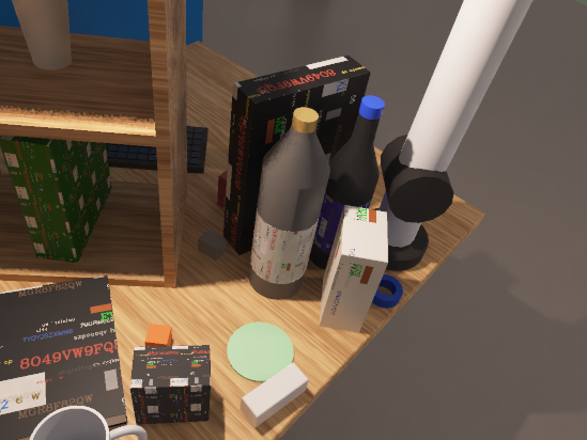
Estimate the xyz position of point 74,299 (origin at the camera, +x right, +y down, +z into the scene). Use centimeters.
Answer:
(-30.5, 11.1, 73.7)

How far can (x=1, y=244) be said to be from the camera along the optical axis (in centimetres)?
80.3

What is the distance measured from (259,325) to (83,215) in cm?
30.9

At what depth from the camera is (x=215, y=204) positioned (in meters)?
0.948

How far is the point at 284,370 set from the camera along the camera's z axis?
0.700 meters

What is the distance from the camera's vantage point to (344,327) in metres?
0.792

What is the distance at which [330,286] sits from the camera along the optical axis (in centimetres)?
73.2

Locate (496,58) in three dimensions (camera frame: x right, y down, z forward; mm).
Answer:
(247, -196, 650)

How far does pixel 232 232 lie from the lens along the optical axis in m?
0.860

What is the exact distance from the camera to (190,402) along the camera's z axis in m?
0.628

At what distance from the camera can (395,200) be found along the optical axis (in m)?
0.789

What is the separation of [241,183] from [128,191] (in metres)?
0.254

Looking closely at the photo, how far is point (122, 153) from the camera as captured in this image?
0.984 metres

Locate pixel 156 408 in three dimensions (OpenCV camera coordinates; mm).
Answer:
(-163, 226, 630)
